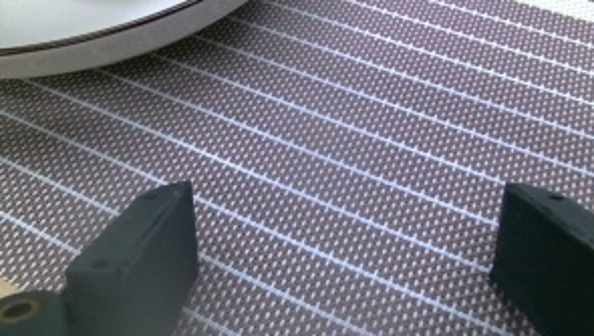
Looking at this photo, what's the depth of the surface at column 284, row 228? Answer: 11.1cm.
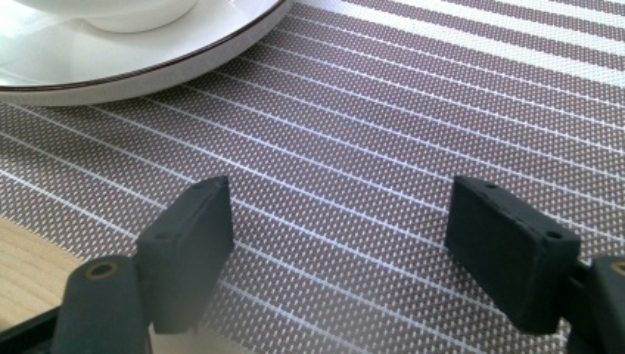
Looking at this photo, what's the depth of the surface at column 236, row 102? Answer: 13.5cm.
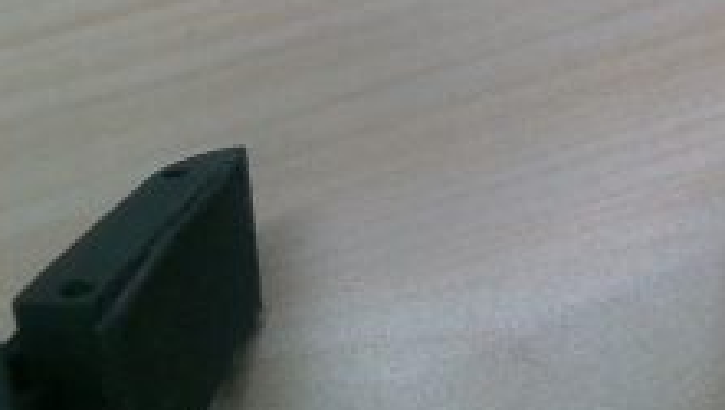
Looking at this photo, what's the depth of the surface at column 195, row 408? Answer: 7.5cm.
